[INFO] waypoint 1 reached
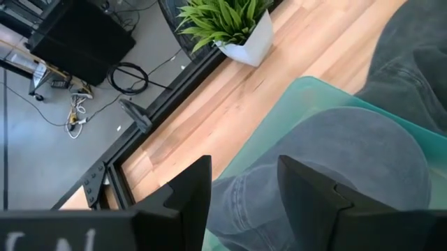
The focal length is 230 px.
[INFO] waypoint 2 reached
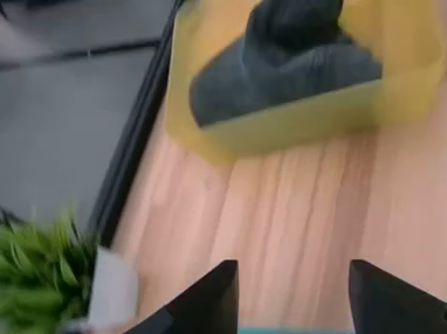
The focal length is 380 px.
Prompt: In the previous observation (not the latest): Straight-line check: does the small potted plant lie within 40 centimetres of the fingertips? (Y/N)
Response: Y.

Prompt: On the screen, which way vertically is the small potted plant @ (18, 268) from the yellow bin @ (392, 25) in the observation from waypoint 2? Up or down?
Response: Down.

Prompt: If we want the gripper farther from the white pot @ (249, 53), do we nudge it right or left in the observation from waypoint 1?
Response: Left.

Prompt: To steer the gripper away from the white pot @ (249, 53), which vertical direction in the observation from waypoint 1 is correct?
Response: Down.

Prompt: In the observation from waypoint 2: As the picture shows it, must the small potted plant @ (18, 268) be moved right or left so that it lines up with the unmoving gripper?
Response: Right.

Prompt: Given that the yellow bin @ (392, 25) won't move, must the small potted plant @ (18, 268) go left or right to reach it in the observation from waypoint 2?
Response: Right.

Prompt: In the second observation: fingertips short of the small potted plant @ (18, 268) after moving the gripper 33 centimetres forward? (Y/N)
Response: N.

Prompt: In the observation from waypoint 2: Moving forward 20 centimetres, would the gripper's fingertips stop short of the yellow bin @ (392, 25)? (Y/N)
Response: Y.

